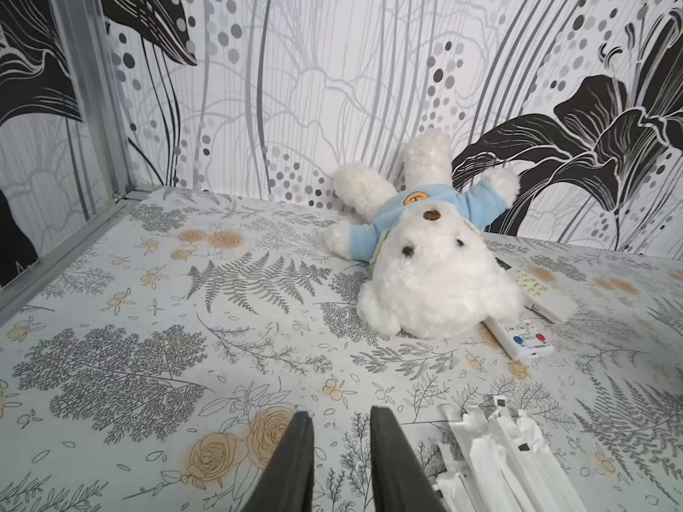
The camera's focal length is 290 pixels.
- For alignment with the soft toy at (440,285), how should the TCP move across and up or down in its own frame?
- 8.7 cm to the right, 4.3 cm down
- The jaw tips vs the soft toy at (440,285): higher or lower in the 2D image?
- lower
